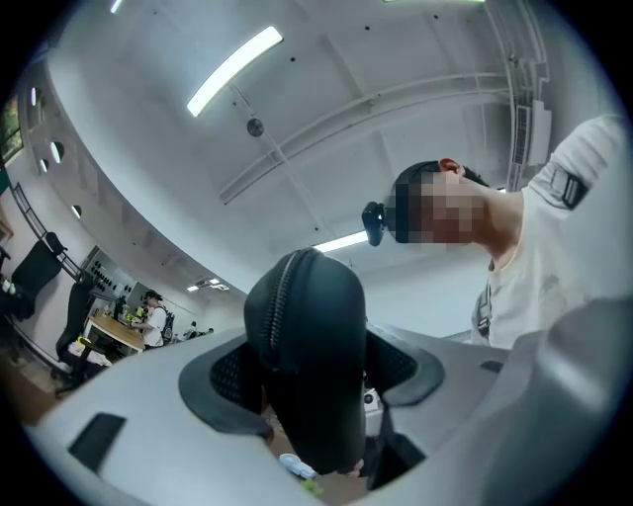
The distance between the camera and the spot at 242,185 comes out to 7.6 feet.
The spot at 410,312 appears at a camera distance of 8.0 feet.
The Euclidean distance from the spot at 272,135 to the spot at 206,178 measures 4.9 feet.
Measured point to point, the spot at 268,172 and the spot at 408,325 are 11.8 feet apart.
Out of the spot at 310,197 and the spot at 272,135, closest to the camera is the spot at 272,135.
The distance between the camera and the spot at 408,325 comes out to 7.6 feet.
